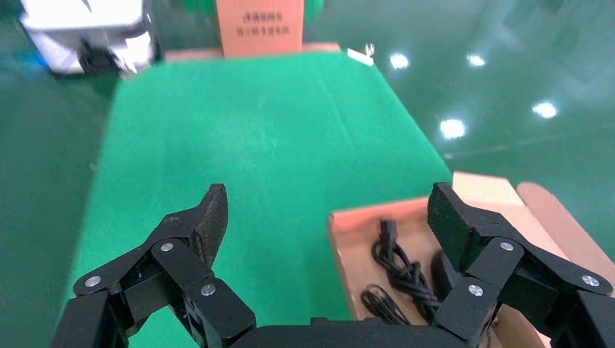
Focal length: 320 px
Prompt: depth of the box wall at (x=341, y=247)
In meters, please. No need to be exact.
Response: Approx. 0.43 metres

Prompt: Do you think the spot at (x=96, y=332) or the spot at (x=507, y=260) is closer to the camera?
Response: The spot at (x=96, y=332)

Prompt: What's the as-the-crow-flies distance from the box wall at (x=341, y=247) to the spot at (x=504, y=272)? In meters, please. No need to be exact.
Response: Approx. 0.35 metres

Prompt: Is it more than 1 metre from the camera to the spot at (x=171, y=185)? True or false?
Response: False

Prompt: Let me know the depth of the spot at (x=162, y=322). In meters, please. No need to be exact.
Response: Approx. 0.35 metres

